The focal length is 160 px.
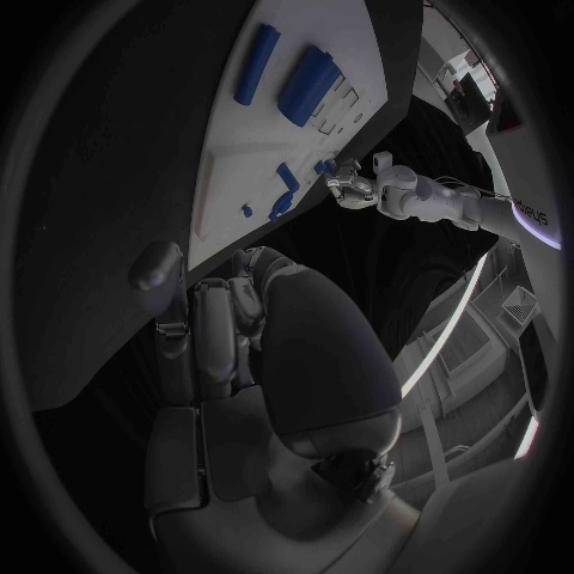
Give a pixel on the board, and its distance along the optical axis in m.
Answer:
(239, 179), 0.168 m

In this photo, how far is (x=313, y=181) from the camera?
41.6 cm

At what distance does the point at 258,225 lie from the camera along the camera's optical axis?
40.1 cm

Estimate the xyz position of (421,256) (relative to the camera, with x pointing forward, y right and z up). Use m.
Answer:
(0.884, 0.985, 0.169)

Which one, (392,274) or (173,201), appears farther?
(392,274)

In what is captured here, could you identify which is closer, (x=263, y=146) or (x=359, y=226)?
(x=263, y=146)

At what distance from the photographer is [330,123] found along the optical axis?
0.573ft

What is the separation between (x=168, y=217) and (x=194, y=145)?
0.243 feet

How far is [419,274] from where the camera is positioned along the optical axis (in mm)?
921

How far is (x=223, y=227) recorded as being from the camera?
25.8 centimetres

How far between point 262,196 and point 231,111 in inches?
5.94

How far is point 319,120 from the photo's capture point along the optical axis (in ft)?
0.52

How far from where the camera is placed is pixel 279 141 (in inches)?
6.94

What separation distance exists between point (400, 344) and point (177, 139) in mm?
1551

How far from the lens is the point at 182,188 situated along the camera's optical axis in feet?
0.45

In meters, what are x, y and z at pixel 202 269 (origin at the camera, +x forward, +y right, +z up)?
(0.354, -0.187, 0.031)

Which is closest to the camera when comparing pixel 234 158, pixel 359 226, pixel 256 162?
pixel 234 158

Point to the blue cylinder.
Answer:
[309, 81]

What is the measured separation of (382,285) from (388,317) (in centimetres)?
22.6
